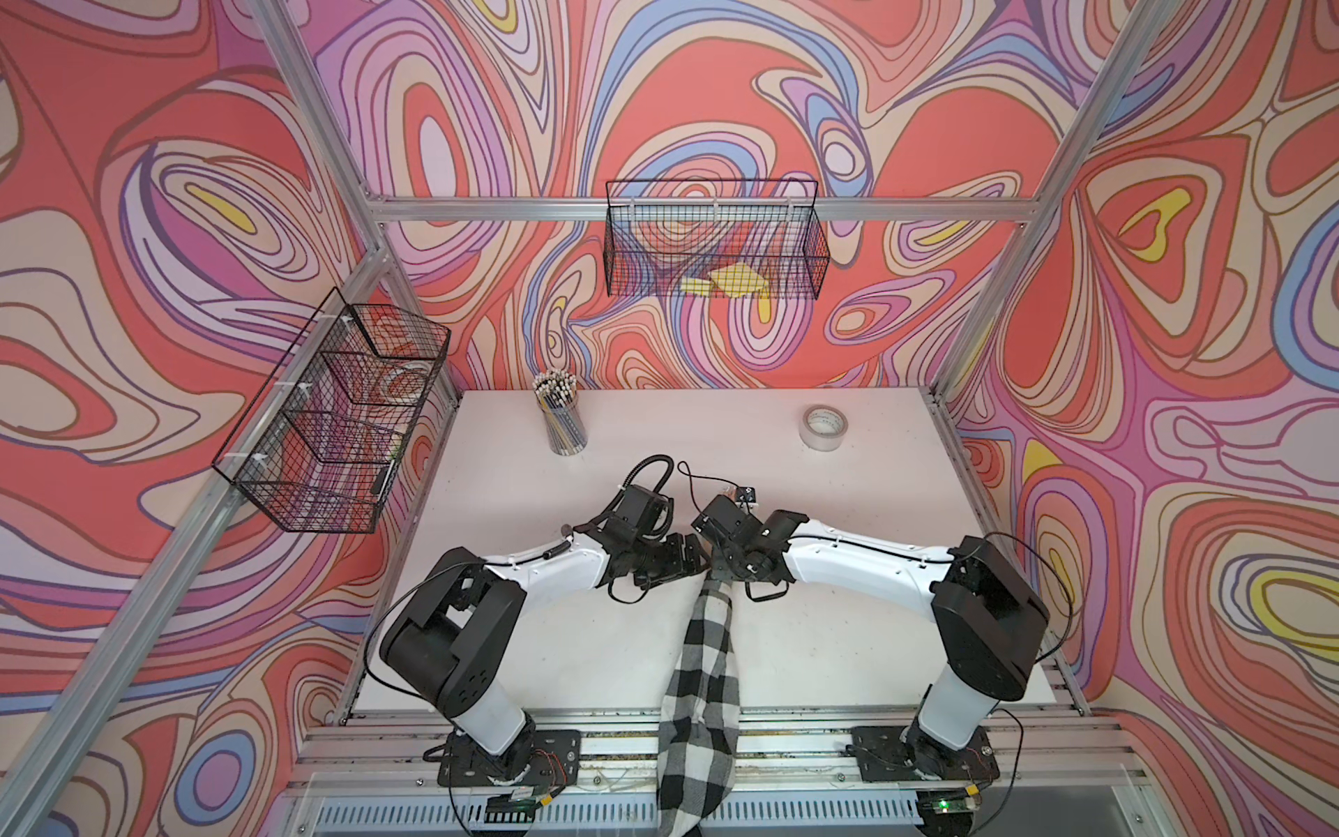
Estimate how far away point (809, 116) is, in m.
0.831
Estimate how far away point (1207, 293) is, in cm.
64.0
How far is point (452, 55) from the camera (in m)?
0.758
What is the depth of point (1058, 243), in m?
0.900
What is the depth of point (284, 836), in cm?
70.5
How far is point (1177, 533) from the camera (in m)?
0.682
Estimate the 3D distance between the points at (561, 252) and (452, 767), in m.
0.884
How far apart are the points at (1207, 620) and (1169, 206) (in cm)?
54.4
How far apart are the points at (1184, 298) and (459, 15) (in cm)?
106.1
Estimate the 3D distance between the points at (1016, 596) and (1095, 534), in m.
0.471
